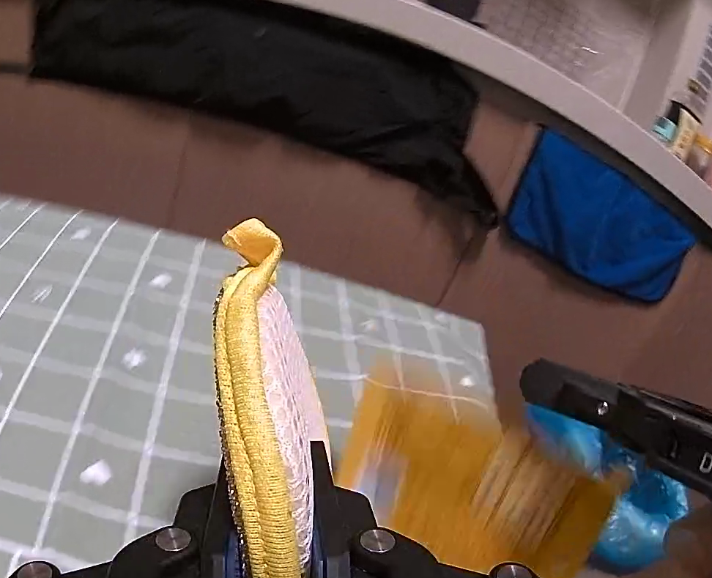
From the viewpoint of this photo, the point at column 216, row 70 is 0.53 m away.
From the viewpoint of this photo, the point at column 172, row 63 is 0.53 m away.
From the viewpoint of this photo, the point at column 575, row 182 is 0.58 m away.
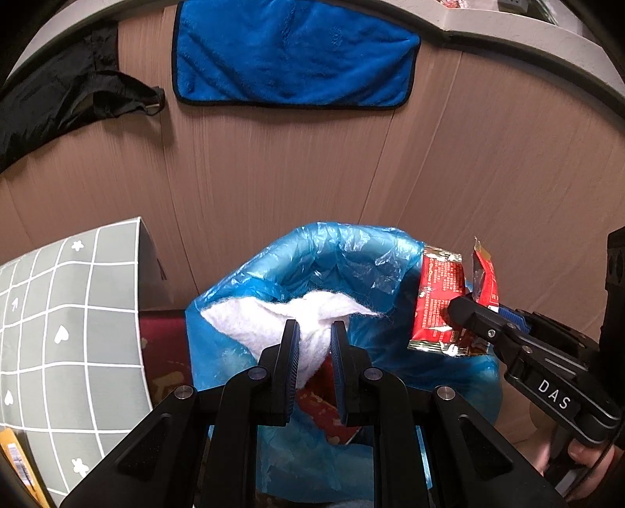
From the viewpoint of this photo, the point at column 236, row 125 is 0.28 m away.
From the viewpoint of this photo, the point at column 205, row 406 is 0.06 m away.
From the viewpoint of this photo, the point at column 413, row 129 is 0.34 m away.
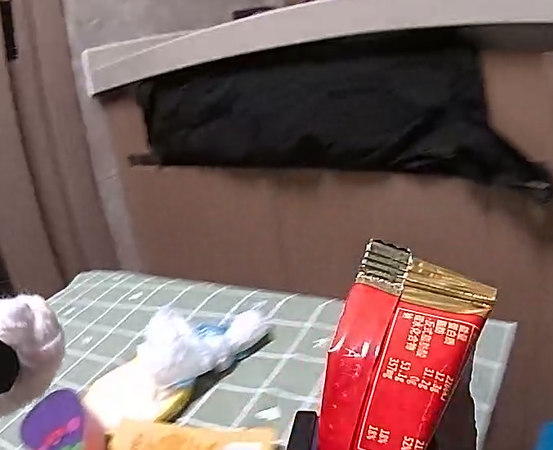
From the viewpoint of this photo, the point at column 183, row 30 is 1.22 m away.
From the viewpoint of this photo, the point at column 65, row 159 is 1.04 m away.
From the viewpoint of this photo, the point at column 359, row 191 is 0.68 m away.
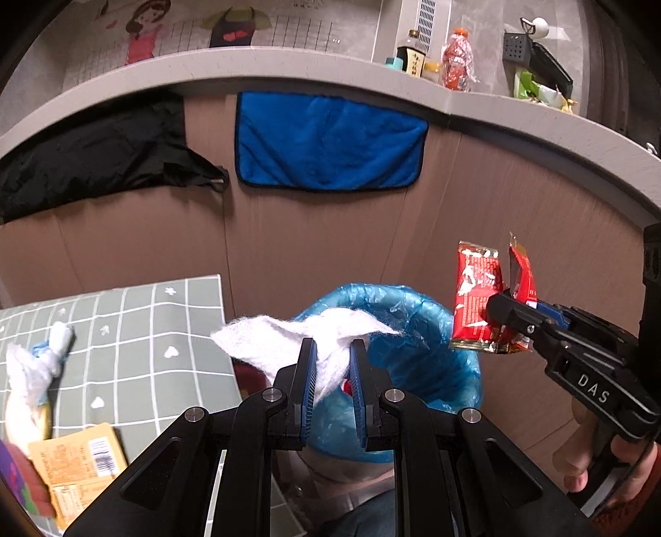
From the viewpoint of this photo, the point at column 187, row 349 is 0.23 m away.
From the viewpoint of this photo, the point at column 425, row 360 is 0.35 m away.
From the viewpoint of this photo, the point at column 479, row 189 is 0.36 m away.
